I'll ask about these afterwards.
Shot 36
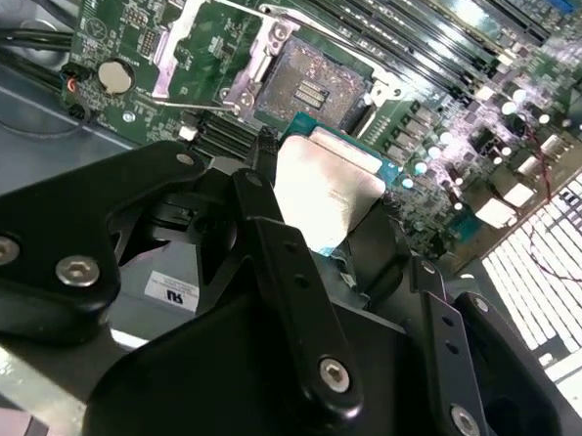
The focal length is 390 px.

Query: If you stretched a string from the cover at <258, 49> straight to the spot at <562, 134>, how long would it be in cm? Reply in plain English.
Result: Roughly 20.5 cm.
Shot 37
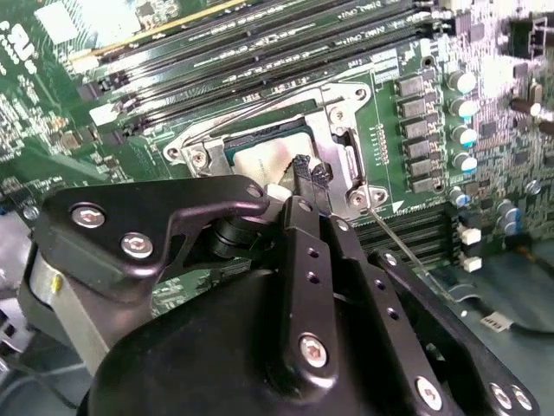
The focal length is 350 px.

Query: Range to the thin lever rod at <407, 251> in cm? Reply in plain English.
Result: The thin lever rod at <407, 251> sits about 19.7 cm away.
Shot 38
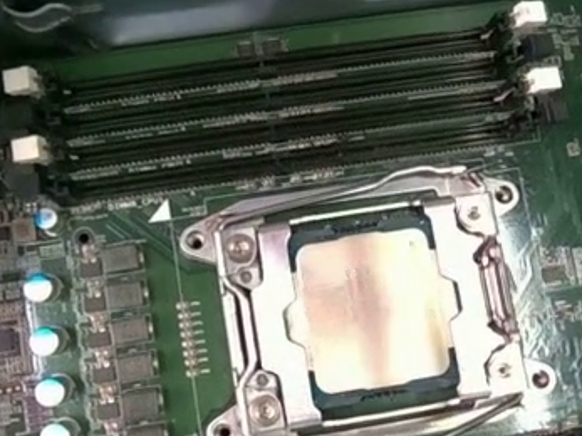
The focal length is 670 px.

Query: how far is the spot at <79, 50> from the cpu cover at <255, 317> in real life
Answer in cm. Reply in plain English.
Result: It comes to 9.7 cm.
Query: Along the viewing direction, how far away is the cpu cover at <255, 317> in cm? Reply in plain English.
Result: The cpu cover at <255, 317> sits about 18.8 cm away.
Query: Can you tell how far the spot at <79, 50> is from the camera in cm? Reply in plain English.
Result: Roughly 20.3 cm.
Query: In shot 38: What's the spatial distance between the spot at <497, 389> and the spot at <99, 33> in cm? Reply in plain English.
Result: roughly 15.7 cm
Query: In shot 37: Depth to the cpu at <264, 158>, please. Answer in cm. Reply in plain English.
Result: About 16.4 cm from the camera.
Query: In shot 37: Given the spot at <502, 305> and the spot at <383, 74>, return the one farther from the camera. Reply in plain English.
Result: The spot at <502, 305> is farther.
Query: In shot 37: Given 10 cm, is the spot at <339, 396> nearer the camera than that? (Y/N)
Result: Y.
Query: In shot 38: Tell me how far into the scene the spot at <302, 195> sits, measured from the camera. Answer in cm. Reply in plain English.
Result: Depth: 19.8 cm.
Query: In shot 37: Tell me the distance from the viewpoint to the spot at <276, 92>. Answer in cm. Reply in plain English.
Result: It's about 15.6 cm away.
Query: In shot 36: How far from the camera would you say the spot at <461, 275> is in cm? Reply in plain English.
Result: 29.3 cm, roughly.
